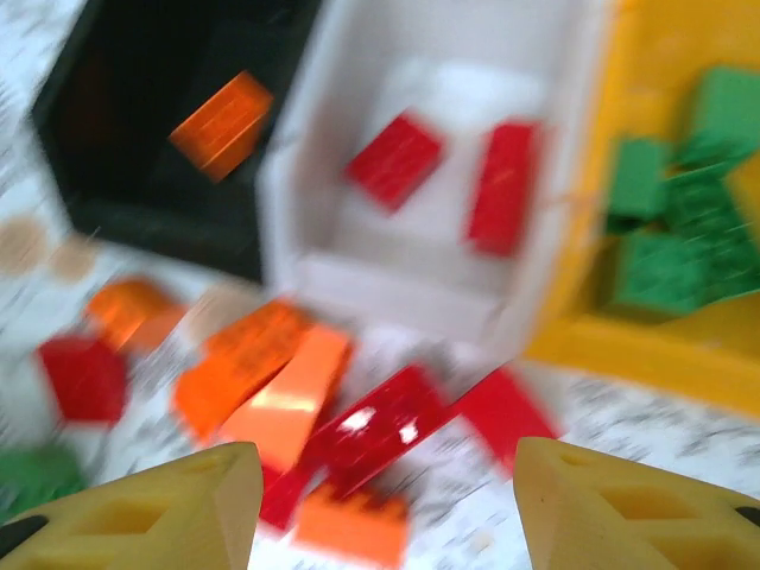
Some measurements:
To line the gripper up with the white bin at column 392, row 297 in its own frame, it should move 0.004 m right and 0.023 m down.
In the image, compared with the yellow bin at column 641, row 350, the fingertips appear lower.
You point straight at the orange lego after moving 0.090 m left and 0.044 m up.
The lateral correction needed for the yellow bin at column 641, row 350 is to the right.
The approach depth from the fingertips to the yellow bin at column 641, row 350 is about 0.090 m.
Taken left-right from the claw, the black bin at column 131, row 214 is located 0.127 m left.
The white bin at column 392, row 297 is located 0.122 m from the end effector's fingertips.
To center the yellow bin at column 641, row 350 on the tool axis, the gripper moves 0.106 m right and 0.033 m down.
